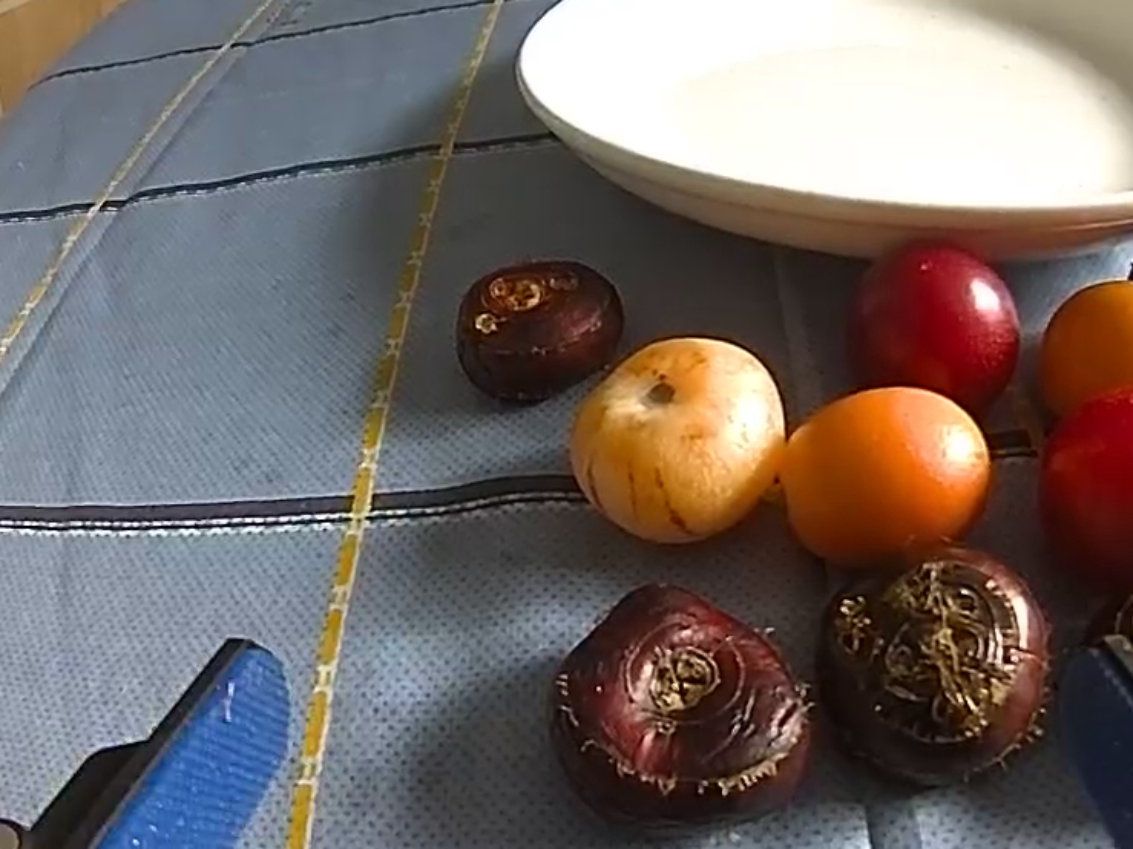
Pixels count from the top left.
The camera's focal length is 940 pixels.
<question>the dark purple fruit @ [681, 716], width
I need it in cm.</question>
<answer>4.1</answer>
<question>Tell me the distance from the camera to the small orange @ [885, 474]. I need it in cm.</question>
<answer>16.8</answer>
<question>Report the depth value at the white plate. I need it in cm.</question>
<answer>32.5</answer>
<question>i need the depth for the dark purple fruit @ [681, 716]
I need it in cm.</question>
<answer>14.4</answer>
